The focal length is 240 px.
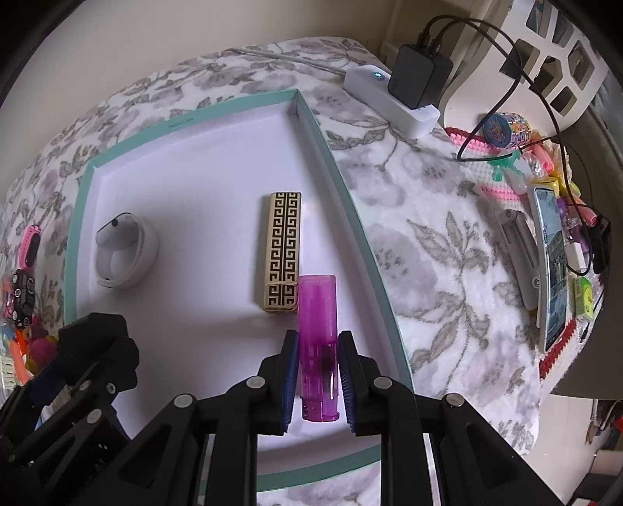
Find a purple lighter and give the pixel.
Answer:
(318,343)

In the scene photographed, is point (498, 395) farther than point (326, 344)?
Yes

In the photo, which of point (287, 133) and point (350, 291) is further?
point (287, 133)

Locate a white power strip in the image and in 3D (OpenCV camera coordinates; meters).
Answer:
(389,99), at (0.077, -0.183, 0.192)

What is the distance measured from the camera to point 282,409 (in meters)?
0.067

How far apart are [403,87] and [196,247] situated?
9.38 inches

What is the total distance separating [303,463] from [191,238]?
0.175 metres

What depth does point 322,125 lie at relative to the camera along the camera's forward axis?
20.3 centimetres

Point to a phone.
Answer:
(551, 265)

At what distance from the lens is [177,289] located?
14.9 centimetres

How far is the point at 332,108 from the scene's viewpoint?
0.212m

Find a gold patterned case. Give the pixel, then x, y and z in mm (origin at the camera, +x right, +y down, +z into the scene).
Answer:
[283,249], at (-20, -15, 146)

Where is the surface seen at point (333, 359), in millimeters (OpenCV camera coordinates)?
(8, 41, 111)

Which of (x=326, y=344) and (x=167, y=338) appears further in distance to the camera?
(x=167, y=338)

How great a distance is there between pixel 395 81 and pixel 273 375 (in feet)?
0.869

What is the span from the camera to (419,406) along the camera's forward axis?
0.067m

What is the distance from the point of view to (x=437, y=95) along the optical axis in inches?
6.86

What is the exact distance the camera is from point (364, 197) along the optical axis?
18.2 cm

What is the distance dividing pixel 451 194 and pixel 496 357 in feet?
0.517

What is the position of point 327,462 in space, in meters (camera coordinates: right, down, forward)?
(0.007, 0.116, 0.115)

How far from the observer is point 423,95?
16.3 cm

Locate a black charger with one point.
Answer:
[419, 76]
